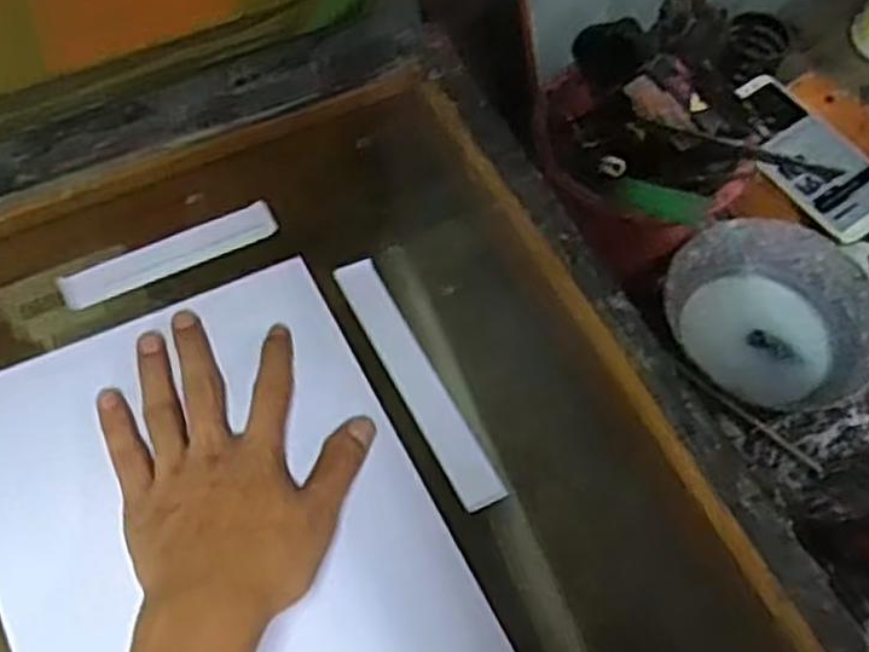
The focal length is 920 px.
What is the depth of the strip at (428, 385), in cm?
51.1
